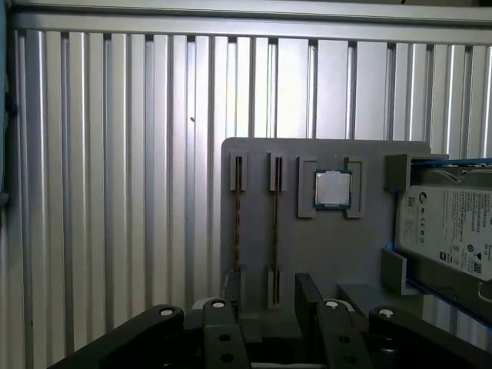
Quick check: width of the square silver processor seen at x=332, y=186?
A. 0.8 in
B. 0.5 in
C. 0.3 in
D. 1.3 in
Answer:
D.
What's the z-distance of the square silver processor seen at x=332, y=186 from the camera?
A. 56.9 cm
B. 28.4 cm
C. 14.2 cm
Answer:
B.
